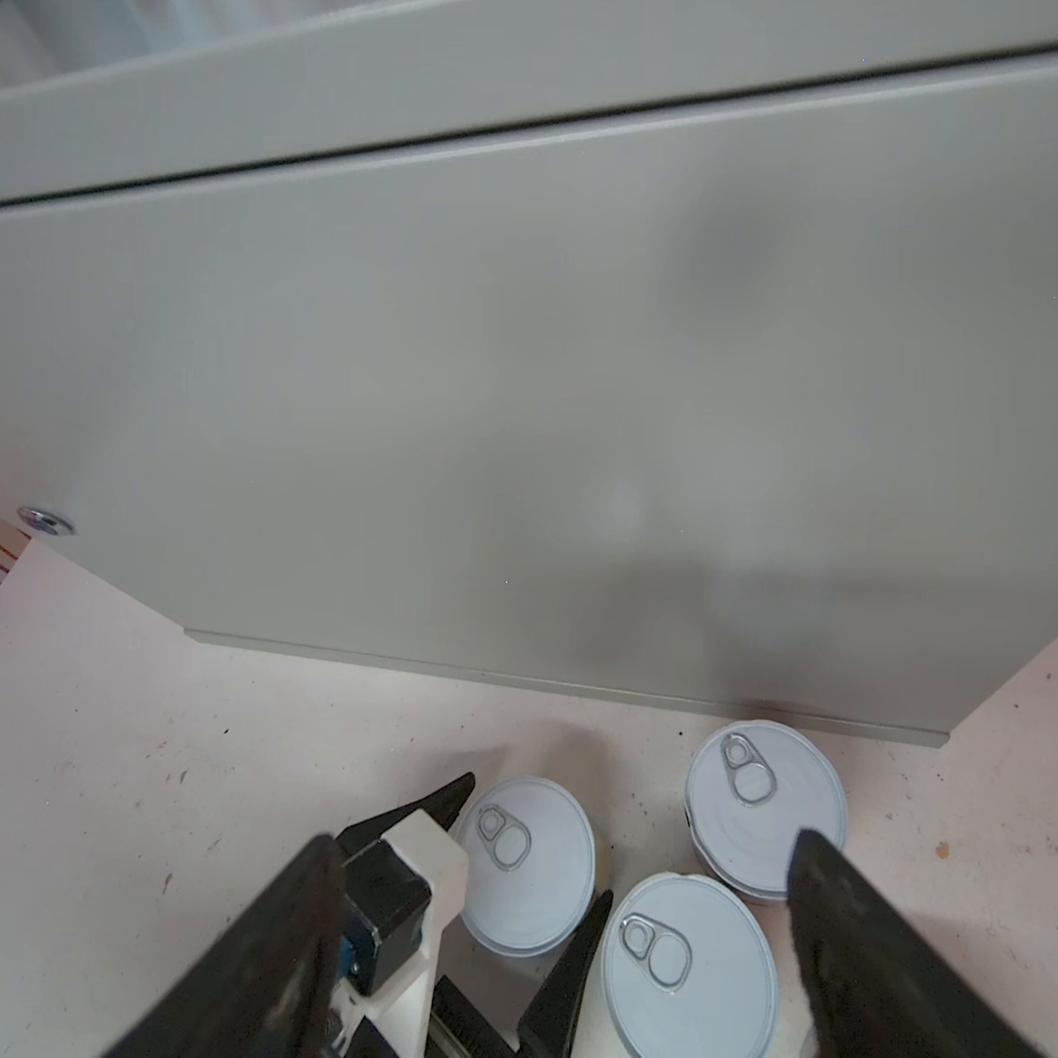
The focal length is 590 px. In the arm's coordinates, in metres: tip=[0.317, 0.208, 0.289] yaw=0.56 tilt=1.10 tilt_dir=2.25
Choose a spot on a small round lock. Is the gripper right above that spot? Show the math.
Small round lock: at (39, 519)
Spot straight below the gripper: (658, 938)
Gap right in the image ≈ -0.312 m
Gap up in the image ≈ 0.182 m
Image right, in the arm's axes = (cos(yaw), sin(yaw)) = (cos(0.56), sin(0.56)) = (0.847, 0.531)
Image up, in the arm's axes = (-sin(yaw), cos(yaw)) = (-0.531, 0.847)
Move = gap right * image right + gap up * image up = -0.312 * (0.847, 0.531) + 0.182 * (-0.531, 0.847) = (-0.361, -0.012) m
Target = tip + move = (0.317, 0.208) + (-0.361, -0.012) = (-0.044, 0.196) m
Length of the move = sqrt((-0.361)^2 + (-0.012)^2) = 0.361 m
Lined up (within 0.02 m)? 0.361 >= 0.02, so no
